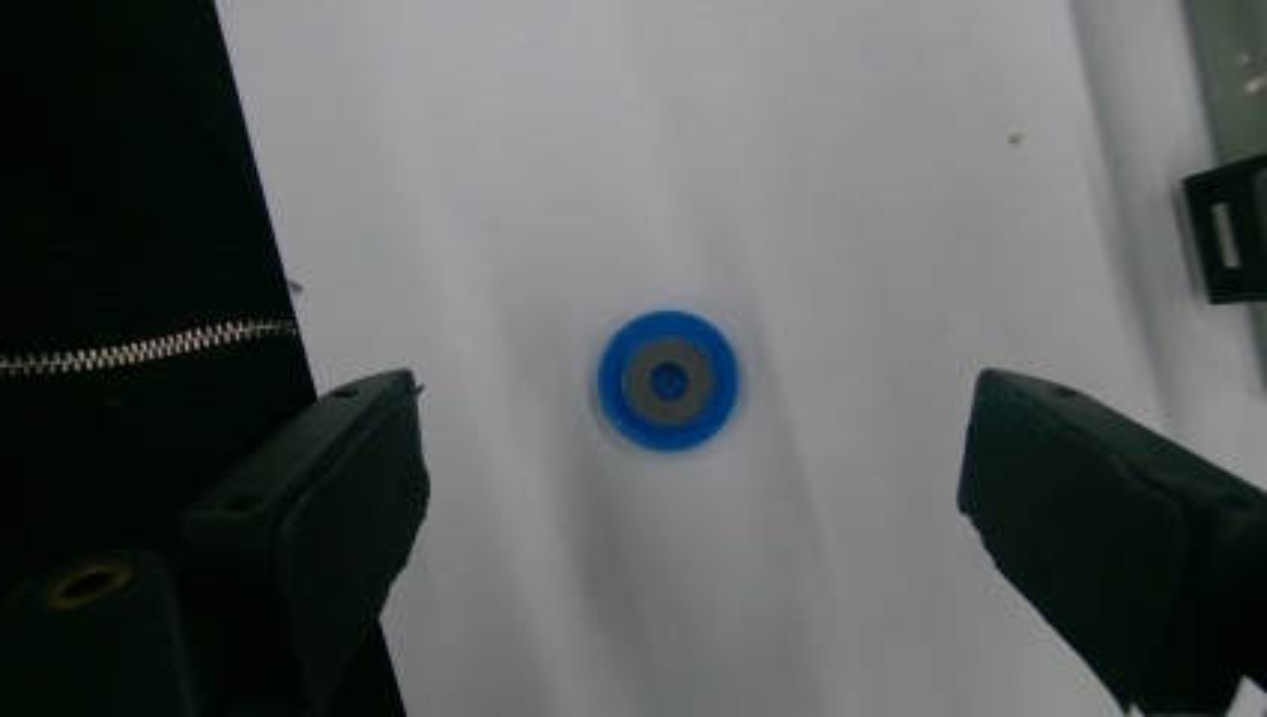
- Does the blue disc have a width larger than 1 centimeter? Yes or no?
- Yes.
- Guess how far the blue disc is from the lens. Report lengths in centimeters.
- 13.9 centimeters.
